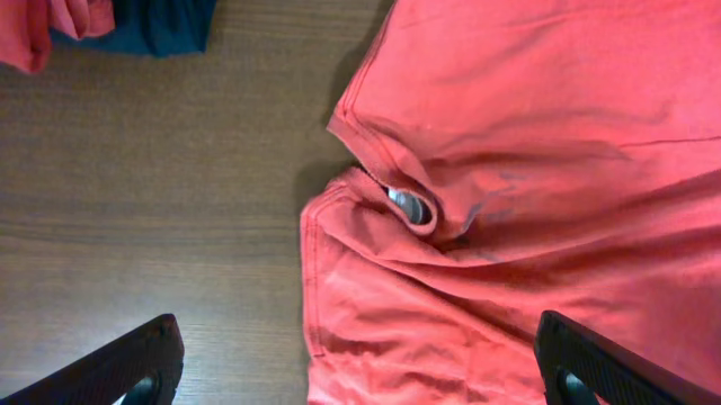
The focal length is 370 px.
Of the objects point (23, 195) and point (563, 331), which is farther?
point (23, 195)

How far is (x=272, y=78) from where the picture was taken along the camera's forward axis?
0.279 m

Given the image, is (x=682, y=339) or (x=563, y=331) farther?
(x=682, y=339)

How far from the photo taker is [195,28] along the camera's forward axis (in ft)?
0.843

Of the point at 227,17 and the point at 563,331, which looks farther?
the point at 227,17

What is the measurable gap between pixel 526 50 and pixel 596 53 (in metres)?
0.053

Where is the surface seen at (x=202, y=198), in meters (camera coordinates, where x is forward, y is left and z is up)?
(0.284, 0.124, 0.004)

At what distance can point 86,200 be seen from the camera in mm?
284

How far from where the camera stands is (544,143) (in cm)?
27.9

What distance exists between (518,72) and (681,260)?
0.629 feet

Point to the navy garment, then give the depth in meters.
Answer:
[148,24], 0.250 meters

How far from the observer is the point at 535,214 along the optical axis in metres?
0.281

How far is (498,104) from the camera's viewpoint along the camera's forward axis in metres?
0.278

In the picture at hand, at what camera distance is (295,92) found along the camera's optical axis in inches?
11.02

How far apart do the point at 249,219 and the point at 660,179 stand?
1.048ft

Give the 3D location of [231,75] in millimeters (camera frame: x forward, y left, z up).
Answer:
(279, 100, 98)

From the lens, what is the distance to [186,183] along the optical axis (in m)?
0.283

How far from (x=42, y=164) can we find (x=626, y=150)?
45.4 cm
